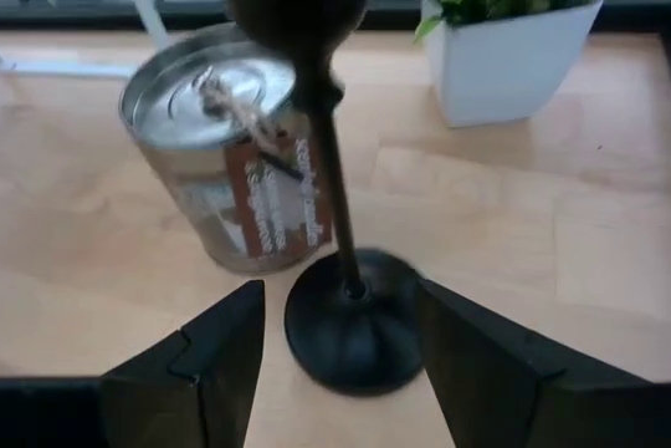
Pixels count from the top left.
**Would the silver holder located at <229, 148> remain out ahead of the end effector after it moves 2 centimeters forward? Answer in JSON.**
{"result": true}

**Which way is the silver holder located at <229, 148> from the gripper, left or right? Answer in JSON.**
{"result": "left"}

